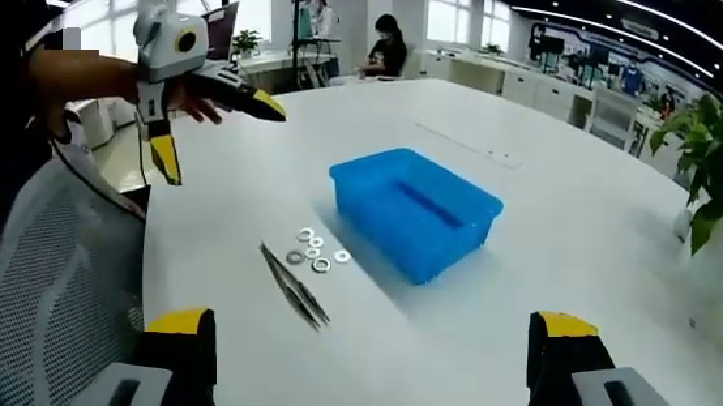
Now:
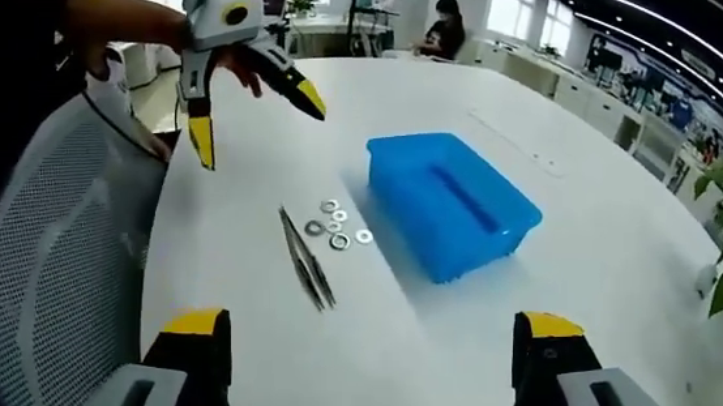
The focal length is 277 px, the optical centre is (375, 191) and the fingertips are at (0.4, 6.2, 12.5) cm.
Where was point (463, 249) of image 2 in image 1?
[436, 250]
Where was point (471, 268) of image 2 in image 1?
[447, 265]
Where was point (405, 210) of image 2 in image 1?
[375, 225]
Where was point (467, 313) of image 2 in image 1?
[451, 307]
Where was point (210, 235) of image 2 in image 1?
[197, 276]
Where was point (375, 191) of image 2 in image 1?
[345, 213]
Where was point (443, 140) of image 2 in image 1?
[400, 155]
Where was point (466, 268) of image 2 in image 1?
[442, 266]
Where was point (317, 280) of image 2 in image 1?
[307, 302]
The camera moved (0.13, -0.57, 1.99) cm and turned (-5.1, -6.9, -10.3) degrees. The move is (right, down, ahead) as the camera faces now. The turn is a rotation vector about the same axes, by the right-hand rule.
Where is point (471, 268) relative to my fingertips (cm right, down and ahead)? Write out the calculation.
Match in image 1: (447, 265)
Lens distortion: small
With the camera's turn undone = (447, 265) rotated by (5.1, 6.9, 10.3) degrees = (469, 256)
Parallax in y = 256 - 268 = -12 px
Pixels from centre = 256 - 191 = 65 px
Depth = (focal length * move down - pixels from centre * move ahead) / parallax = (277 * (-0.57) - 65 * 1.99) / (-12) = (-157.89 - 129.35) / (-12) = -287.24 / (-12) = 23.9 cm
Right of the camera ~ 8.9 cm
Down from the camera ~ 7.1 cm
Offset = (right, down, depth) - fingertips = (8.9, 7.1, 23.9) - (0.4, 6.2, 12.5) = (8.5, 0.9, 11.4) cm
If I closed now, would that point be between the fingertips? no
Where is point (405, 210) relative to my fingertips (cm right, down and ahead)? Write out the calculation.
Match in image 1: (375, 225)
Lens distortion: small
With the camera's turn undone = (375, 225) rotated by (5.1, 6.9, 10.3) degrees = (404, 203)
Parallax in y = 203 - 210 = -7 px, too small to triangulate
Depth ~ 25.1 cm
Right of the camera = (x - centre x) * depth / focal length = (405 - 375) * 25.1 / 277 = 2.7 cm
Down from the camera = (y - centre y) * depth / focal length = (210 - 191) * 25.1 / 277 = 1.7 cm
Offset = (right, down, depth) - fingertips = (2.7, 1.7, 25.1) - (0.4, 6.2, 12.5) = (2.3, -4.5, 12.6) cm
If I closed now, would that point be between the fingertips? no
